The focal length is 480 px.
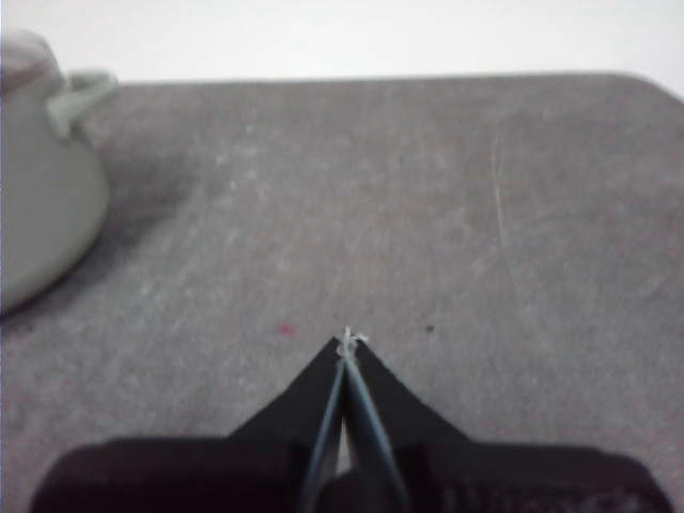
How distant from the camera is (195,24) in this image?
0.67 metres

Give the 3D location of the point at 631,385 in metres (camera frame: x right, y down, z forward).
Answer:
(0.150, 0.070, 0.259)

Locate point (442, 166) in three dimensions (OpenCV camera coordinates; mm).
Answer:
(91, -87, 472)

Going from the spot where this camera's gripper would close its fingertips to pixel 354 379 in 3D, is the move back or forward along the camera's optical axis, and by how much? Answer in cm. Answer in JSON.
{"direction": "back", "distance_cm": 2.9}

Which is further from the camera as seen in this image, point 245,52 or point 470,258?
point 245,52

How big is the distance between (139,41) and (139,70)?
40 millimetres

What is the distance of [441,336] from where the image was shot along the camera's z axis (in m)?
0.29

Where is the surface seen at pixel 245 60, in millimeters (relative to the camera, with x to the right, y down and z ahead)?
(-152, -281, 698)

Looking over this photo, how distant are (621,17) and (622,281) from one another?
0.52 metres

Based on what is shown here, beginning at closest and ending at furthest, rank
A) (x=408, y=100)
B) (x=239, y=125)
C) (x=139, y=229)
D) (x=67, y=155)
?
(x=67, y=155) → (x=139, y=229) → (x=239, y=125) → (x=408, y=100)

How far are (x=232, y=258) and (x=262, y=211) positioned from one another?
0.07 metres

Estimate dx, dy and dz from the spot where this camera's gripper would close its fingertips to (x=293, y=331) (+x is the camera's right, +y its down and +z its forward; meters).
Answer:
(-0.035, 0.021, 0.162)

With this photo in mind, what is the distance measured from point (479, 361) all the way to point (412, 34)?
0.55m

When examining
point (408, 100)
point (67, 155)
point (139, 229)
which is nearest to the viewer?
point (67, 155)

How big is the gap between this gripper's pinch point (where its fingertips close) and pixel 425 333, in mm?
166

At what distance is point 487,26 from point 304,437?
2.349 feet

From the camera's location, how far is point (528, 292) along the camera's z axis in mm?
321

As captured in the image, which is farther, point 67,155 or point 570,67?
point 570,67

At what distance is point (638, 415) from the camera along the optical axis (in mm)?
244

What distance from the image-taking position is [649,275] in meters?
0.33

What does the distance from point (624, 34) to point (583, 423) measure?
64.3 cm

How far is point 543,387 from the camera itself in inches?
10.20

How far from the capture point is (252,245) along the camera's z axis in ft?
1.21

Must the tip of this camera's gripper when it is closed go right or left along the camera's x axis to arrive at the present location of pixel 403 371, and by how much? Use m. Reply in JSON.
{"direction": "right", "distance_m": 0.030}

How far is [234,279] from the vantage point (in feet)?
1.11

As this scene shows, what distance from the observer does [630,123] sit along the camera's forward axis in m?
0.55

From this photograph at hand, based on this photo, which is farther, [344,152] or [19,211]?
[344,152]
